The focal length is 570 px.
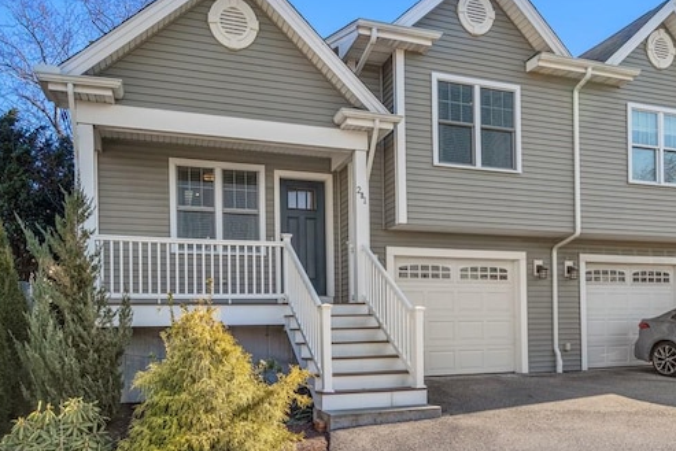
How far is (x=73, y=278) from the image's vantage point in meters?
6.29

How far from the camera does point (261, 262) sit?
8288mm

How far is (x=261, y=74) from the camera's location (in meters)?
8.29

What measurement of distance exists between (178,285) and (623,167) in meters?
8.38

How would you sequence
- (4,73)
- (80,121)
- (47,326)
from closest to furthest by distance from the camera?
(47,326) < (80,121) < (4,73)

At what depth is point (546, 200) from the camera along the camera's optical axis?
1020 cm

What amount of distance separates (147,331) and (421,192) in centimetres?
469

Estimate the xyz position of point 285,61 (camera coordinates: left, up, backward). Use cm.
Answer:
(77, 244, -846)

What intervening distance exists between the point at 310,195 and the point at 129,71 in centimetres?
354

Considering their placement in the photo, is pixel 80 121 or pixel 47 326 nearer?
pixel 47 326

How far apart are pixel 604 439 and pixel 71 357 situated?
5.62 m

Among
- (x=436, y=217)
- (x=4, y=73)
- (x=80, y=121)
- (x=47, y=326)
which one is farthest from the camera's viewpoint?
(x=4, y=73)

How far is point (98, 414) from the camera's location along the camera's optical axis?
5.33 metres

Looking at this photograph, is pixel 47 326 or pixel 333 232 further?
pixel 333 232

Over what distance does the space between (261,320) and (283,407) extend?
119 inches

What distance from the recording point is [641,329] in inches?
417

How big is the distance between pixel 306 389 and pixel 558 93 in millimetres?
7061

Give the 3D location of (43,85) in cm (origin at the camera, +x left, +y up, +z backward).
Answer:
(373, 177, -718)

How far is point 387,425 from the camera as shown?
6456 millimetres

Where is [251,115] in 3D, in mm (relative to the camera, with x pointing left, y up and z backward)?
(1237, 1569, -8157)

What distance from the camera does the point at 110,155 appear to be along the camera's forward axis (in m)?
8.42

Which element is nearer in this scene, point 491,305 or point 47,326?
point 47,326

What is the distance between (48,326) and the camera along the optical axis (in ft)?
19.6
